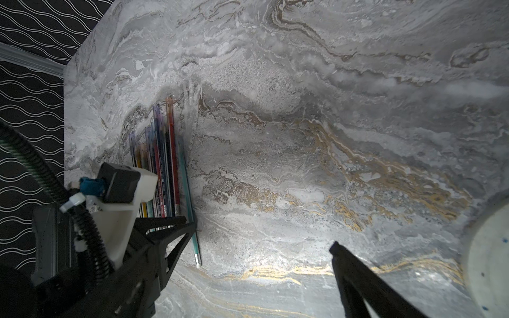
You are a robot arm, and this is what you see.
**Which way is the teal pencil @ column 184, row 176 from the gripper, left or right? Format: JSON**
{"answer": "left"}

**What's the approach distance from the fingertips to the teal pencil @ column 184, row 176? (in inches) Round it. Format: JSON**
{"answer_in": 7}

